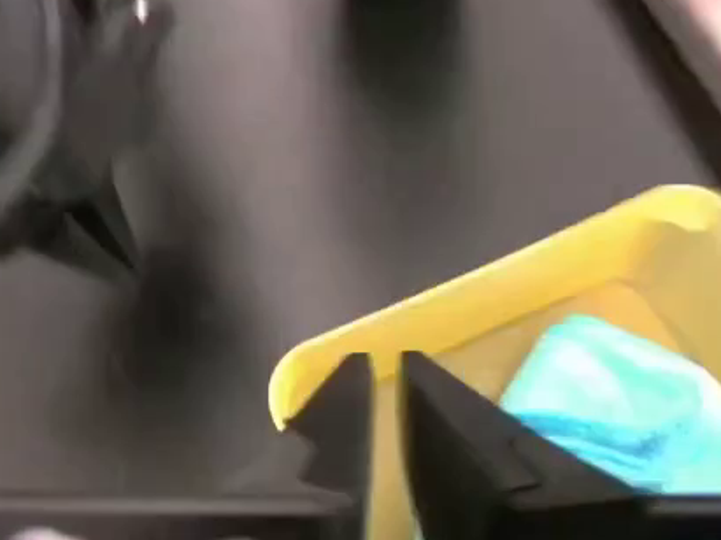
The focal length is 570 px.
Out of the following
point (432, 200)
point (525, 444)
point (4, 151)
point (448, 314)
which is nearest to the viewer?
point (525, 444)

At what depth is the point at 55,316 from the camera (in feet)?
0.91

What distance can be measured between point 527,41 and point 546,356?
21.1 centimetres

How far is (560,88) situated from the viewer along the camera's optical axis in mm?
334

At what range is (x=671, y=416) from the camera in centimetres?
20.8

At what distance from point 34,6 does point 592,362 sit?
0.733 ft

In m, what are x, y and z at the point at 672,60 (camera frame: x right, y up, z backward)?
(0.180, 0.122, -0.341)

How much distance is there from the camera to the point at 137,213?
0.30 metres

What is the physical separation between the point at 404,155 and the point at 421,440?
248mm

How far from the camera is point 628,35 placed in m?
0.35

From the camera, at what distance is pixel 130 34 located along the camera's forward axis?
17.4 centimetres

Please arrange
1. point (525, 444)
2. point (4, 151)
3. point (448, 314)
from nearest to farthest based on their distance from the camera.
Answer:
point (525, 444), point (4, 151), point (448, 314)

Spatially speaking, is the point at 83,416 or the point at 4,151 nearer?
the point at 4,151

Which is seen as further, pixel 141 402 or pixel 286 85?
pixel 286 85

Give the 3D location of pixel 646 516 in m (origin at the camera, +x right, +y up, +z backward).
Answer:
(0.018, -0.016, -0.037)

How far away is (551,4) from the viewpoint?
14.30 inches

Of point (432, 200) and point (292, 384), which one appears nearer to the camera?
point (292, 384)

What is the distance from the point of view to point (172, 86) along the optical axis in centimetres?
34.1

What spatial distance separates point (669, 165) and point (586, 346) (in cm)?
13.6

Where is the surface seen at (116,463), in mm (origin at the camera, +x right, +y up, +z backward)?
(-109, -86, -245)

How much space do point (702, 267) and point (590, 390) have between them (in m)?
0.07

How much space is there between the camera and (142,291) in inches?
11.10

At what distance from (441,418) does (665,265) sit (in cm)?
22.6
